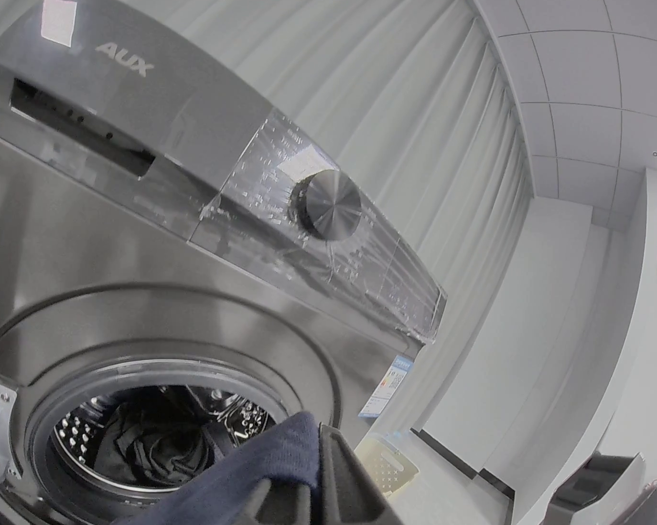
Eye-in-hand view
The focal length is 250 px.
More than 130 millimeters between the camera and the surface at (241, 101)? Yep.
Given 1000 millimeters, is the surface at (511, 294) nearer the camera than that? Nope.
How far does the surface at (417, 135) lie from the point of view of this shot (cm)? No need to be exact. 105 centimeters.
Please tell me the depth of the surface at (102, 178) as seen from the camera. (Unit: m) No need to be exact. 0.12 meters.
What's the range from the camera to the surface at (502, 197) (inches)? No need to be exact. 69 inches.
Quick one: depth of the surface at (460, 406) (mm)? 1938 millimeters.
